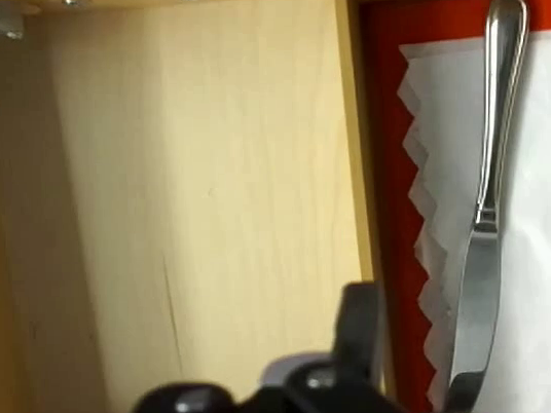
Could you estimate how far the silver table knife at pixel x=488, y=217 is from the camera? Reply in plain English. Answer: In camera coordinates, the silver table knife at pixel x=488, y=217 has a depth of 36.4cm.
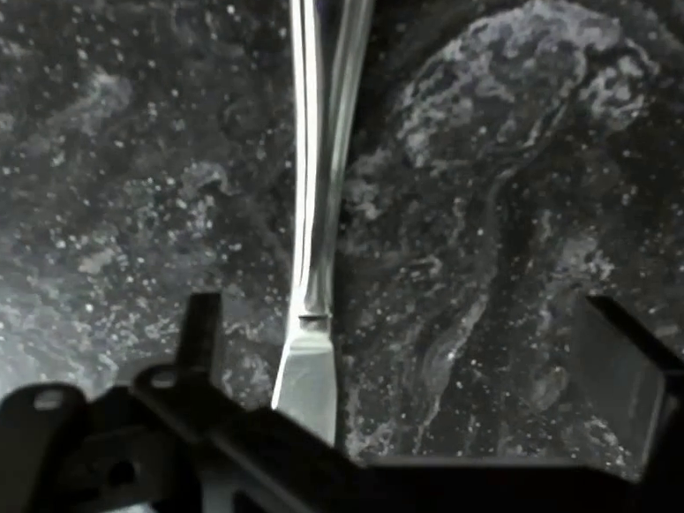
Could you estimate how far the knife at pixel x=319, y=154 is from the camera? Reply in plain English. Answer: In camera coordinates, the knife at pixel x=319, y=154 has a depth of 16.5cm.
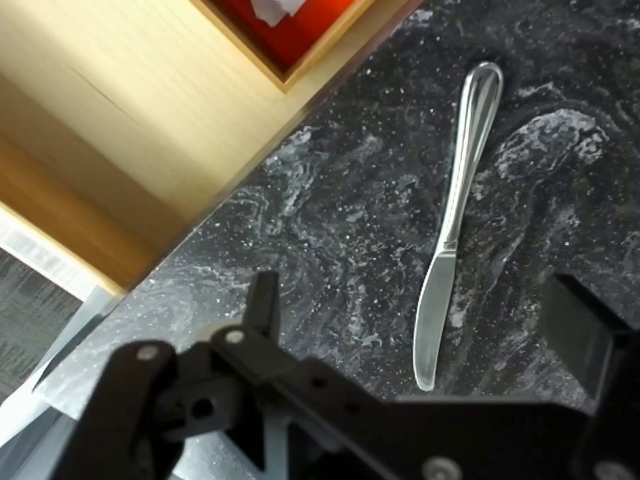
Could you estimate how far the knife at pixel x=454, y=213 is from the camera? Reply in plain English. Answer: In camera coordinates, the knife at pixel x=454, y=213 has a depth of 29.7cm.
